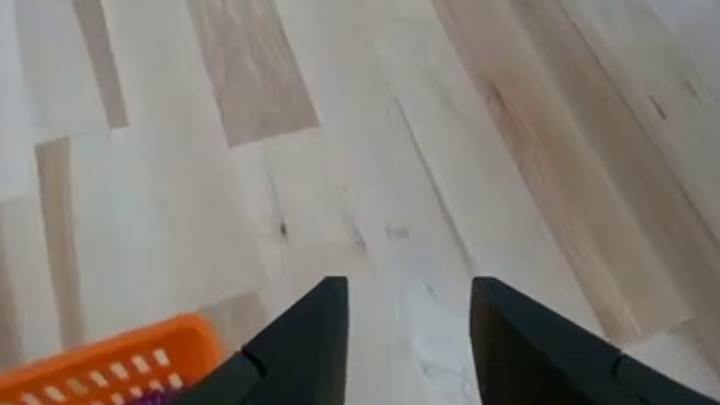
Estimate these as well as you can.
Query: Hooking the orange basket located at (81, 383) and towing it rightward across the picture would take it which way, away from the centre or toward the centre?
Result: toward the centre
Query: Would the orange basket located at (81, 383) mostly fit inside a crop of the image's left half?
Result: yes
